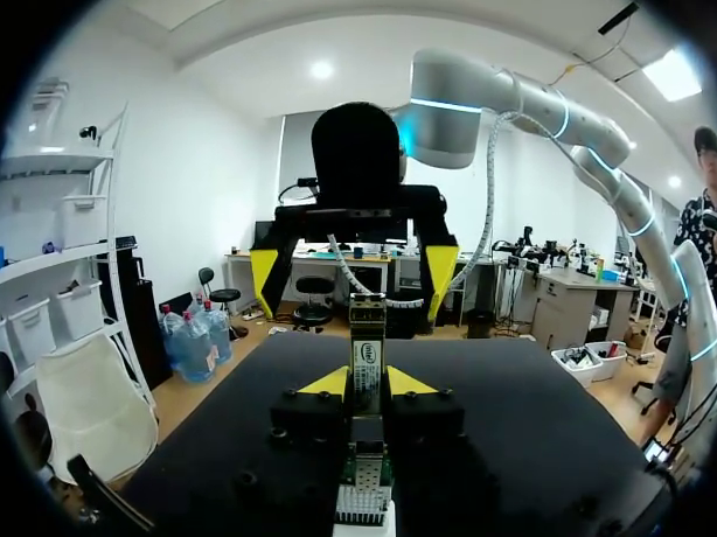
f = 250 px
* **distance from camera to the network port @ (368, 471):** 0.10 m
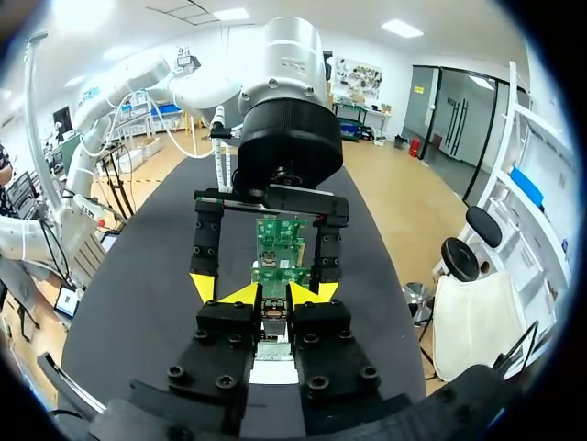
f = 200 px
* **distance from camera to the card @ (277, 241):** 0.27 m
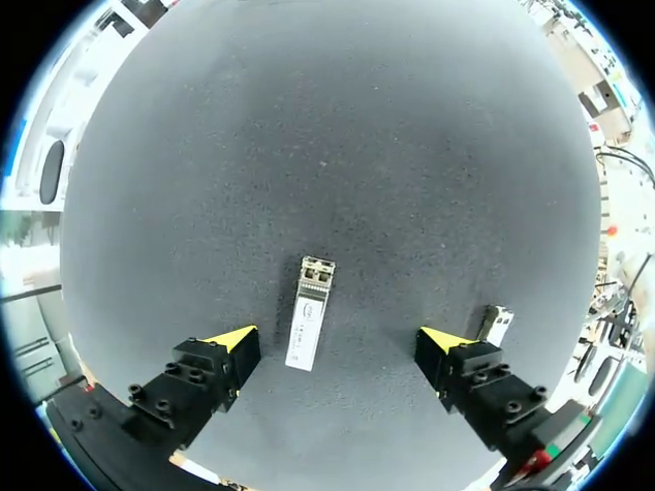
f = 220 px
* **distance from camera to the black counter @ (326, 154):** 0.10 m
